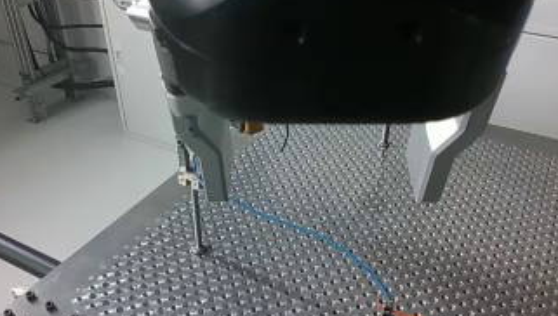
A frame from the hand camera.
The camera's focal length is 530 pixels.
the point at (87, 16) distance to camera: 2.3m.
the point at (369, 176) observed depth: 0.8m.
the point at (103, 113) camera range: 2.4m.
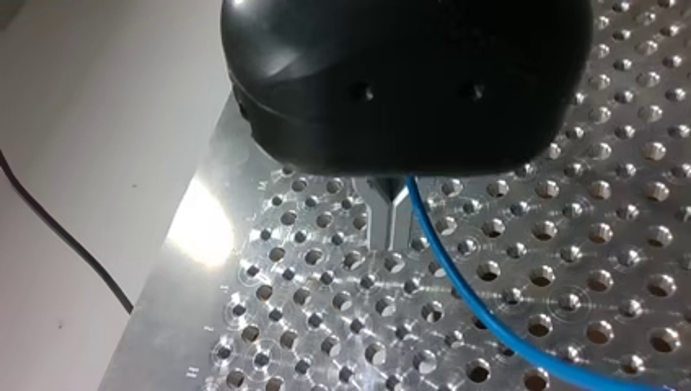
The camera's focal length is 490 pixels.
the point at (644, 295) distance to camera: 0.2m.
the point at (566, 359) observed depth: 0.2m.
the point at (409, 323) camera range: 0.2m.
